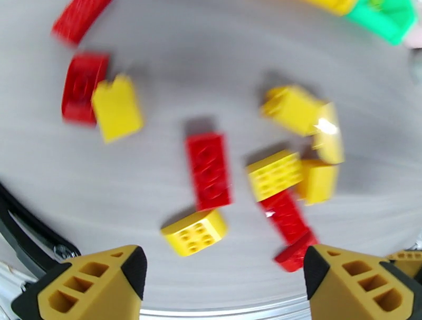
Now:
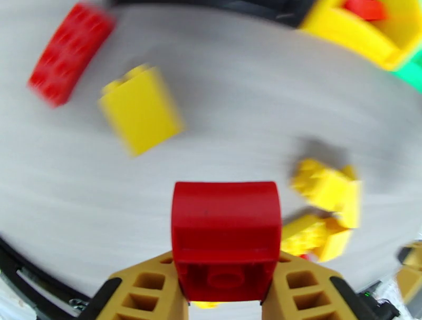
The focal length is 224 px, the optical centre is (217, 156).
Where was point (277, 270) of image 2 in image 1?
on the gripper
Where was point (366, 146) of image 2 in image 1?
[341, 88]
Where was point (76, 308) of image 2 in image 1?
[58, 256]
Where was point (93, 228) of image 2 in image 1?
[83, 152]
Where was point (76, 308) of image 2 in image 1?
[58, 255]
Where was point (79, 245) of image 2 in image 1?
[70, 173]
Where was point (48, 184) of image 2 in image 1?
[52, 113]
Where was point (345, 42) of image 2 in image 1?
out of view
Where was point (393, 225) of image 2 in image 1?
[396, 191]
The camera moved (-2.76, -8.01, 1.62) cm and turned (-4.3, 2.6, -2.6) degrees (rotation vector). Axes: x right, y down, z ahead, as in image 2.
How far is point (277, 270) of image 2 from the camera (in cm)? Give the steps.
In image 1: it moves with the camera, so can't triangulate
Depth by eye ≈ 6.8 cm
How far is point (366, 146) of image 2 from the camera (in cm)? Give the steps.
In image 1: (341, 88)
Lens distortion: too large to triangulate
Depth by eye ≈ 21.1 cm
